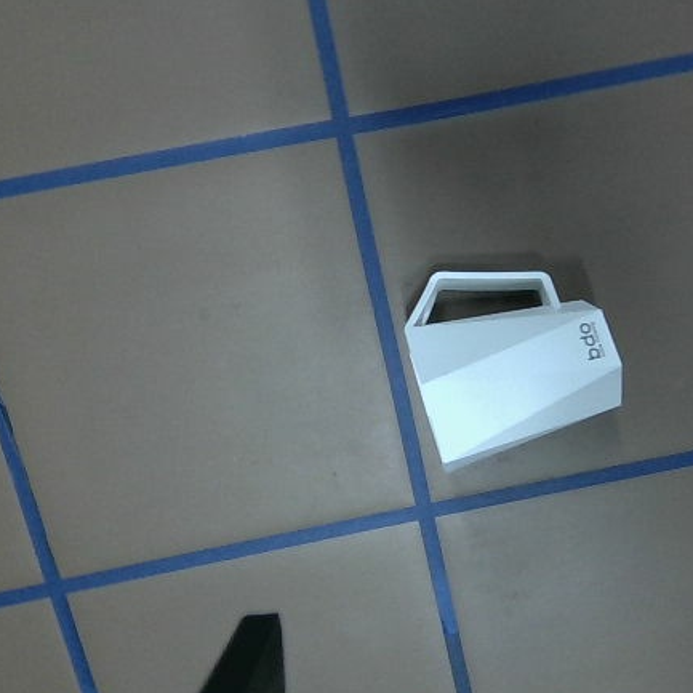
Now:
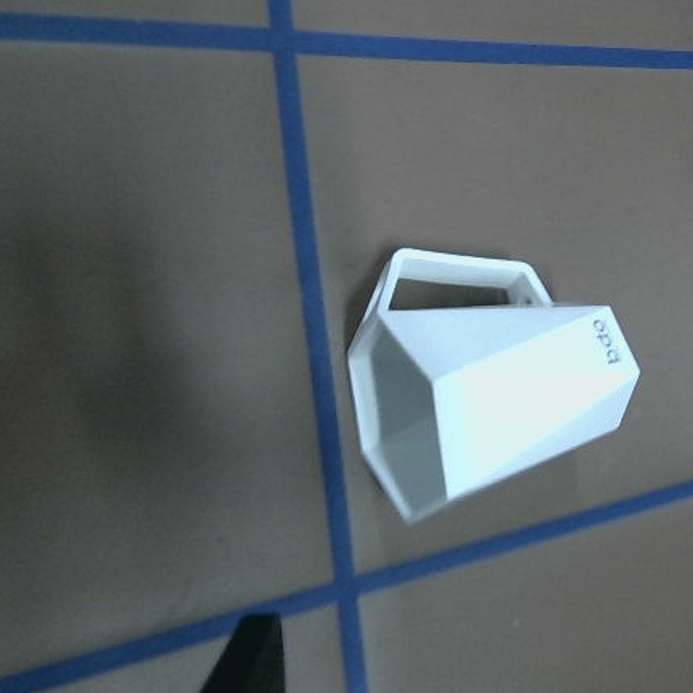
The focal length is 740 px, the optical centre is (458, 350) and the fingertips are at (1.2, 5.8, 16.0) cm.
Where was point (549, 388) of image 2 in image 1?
[528, 383]
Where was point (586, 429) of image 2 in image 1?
[571, 412]
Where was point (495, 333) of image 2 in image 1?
[488, 342]
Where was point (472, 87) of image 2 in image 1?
[497, 129]
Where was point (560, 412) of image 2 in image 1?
[539, 400]
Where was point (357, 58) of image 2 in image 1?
[400, 127]
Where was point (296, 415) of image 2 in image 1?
[378, 395]
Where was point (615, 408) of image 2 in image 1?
[602, 394]
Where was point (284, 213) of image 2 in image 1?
[355, 253]
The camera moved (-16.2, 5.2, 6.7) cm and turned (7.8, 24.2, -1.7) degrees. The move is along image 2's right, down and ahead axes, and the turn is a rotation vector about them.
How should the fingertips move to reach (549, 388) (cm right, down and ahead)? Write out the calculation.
Same point in image 1: (528, 383)
Lens distortion: small
Without the rotation = (528, 383) rotated by (-7.8, -24.2, 1.7) degrees = (201, 489)
Shift in x = 201 - 549 = -348 px
Pixels from centre = 201 - 458 = -257 px
Depth = (focal length × move right - pixels from centre × move ahead) / shift = (740 × (-16.2) - (-257) × 6.7) / (-348) = (-11988 - (-1721.9)) / (-348) = -10266.1 / (-348) = 29.5 cm
Right of the camera = (x - centre x) × depth / focal length = (549 - 458) × 29.5 / 740 = 3.6 cm
Down from the camera = (y - centre y) × depth / focal length = (388 - 350) × 29.5 / 740 = 1.5 cm
Offset = (right, down, depth) - fingertips = (3.6, 1.5, 29.5) - (1.2, 5.8, 16.0) = (2.4, -4.3, 13.5) cm
Would the fingertips close on that exact spot? no
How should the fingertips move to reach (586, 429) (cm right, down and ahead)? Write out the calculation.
Same point in image 1: (571, 412)
Lens distortion: small
Without the rotation = (571, 412) rotated by (-7.8, -24.2, 1.7) degrees = (247, 519)
Shift in x = 247 - 586 = -339 px
Pixels from centre = 247 - 458 = -211 px
Depth = (focal length × move right - pixels from centre × move ahead) / shift = (740 × (-16.2) - (-211) × 6.7) / (-339) = (-11988 - (-1413.7)) / (-339) = -10574.3 / (-339) = 31.2 cm
Right of the camera = (x - centre x) × depth / focal length = (586 - 458) × 31.2 / 740 = 5.4 cm
Down from the camera = (y - centre y) × depth / focal length = (429 - 350) × 31.2 / 740 = 3.3 cm
Offset = (right, down, depth) - fingertips = (5.4, 3.3, 31.2) - (1.2, 5.8, 16.0) = (4.2, -2.5, 15.2) cm
Would the fingertips close on that exact spot? no
